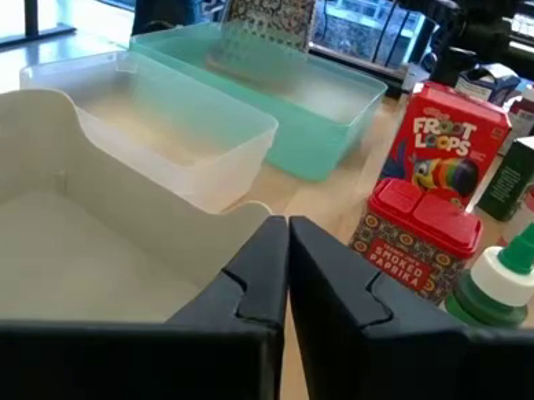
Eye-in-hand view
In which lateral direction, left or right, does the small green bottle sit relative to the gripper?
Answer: right
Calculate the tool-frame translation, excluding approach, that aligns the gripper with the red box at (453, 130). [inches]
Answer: right 5.9 in; down 1.6 in
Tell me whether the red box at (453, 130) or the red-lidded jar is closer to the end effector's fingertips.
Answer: the red-lidded jar
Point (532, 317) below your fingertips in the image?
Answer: yes
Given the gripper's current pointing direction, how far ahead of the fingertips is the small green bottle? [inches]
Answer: 3.2 in
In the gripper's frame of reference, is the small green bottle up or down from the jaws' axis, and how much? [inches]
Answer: down 3.3 in
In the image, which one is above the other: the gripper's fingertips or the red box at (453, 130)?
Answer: the red box at (453, 130)
